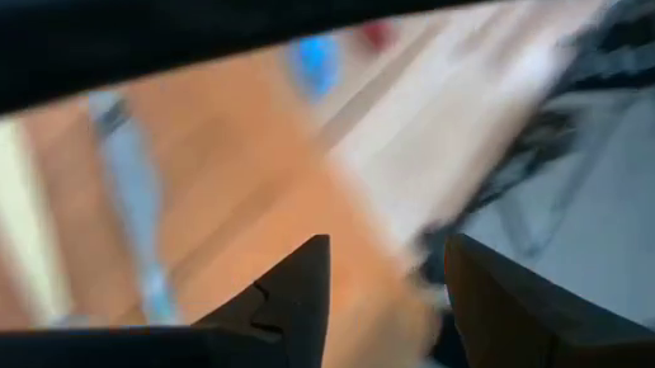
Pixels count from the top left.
In camera coordinates, the point at x=345, y=308 has a depth of 280 mm.
Comparing the point at x=307, y=100 with the point at x=41, y=227, the nearer to the camera is the point at x=41, y=227.
From where the picture was taken, the point at x=358, y=220 is about 282 mm away.
In this image, the depth of the point at x=177, y=138 is roughly 208 mm.
The point at x=177, y=138 and the point at x=358, y=220 are 130 mm apart.
The segment joining the point at x=245, y=284 and the point at x=307, y=100 has a length of 114 mm.
